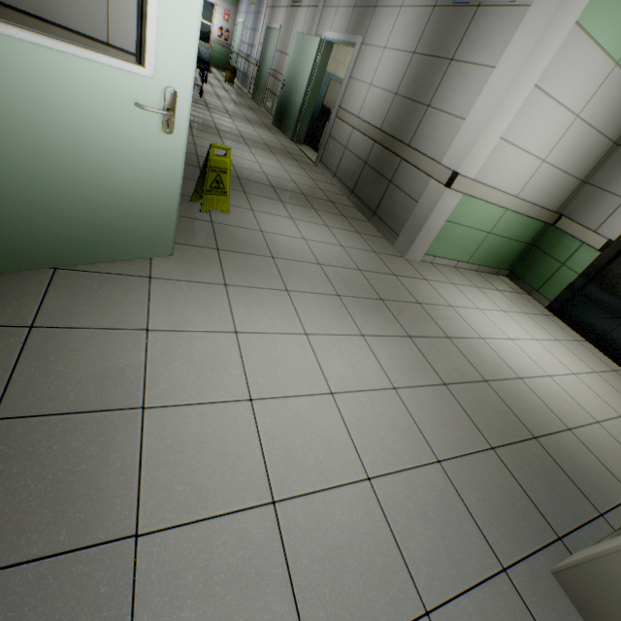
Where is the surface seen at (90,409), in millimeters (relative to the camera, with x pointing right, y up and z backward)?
(-933, -422, -1318)

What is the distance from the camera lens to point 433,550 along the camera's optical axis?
1.38 meters

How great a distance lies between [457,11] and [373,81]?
60.9 inches

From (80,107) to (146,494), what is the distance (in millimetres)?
1716

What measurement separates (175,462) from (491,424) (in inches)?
80.3

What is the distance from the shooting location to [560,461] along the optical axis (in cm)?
213

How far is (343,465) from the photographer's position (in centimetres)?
154

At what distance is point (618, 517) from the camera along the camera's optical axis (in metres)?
1.93

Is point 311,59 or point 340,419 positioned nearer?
point 340,419

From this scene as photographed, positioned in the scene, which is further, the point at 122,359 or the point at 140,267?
the point at 140,267

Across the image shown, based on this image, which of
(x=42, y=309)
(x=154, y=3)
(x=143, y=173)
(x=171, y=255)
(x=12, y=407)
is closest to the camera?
(x=12, y=407)

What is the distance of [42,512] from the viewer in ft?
3.36

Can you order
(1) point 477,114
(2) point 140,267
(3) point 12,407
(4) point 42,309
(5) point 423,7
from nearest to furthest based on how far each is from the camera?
(3) point 12,407 → (4) point 42,309 → (2) point 140,267 → (1) point 477,114 → (5) point 423,7

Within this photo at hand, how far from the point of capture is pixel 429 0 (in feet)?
13.2

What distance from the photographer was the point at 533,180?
4.00 m

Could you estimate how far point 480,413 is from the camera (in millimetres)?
2223

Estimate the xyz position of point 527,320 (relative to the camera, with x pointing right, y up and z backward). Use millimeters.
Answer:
(2792, -131, -3998)

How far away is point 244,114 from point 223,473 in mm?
9352

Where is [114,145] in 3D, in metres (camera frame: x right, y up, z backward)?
(-1.02, 0.87, -1.63)

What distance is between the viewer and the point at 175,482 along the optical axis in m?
1.22

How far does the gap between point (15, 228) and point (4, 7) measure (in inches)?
39.3

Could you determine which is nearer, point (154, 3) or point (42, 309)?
point (154, 3)

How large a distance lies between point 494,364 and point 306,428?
2.09 m
